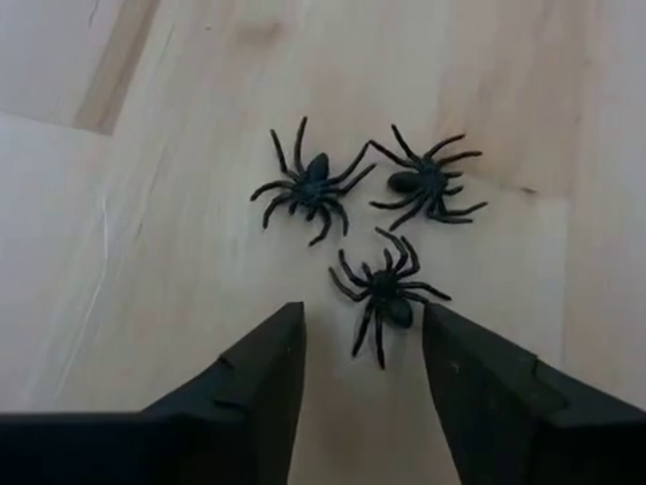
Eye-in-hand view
- viewer distance to the black spider trinket at column 421, row 182: 123mm
- Up/down to aim the fingers at the black spider trinket at column 421, row 182 (camera frame): up
- left or right from the gripper to the black spider trinket at column 421, row 182: right
